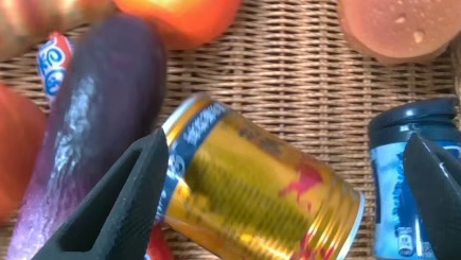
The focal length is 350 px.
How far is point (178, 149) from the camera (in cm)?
14.4
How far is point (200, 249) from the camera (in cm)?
19.8
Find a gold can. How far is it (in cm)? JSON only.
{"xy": [263, 205], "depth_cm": 14.2}
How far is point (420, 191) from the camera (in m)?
0.119
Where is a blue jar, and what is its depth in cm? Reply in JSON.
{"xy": [423, 117], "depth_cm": 17.5}
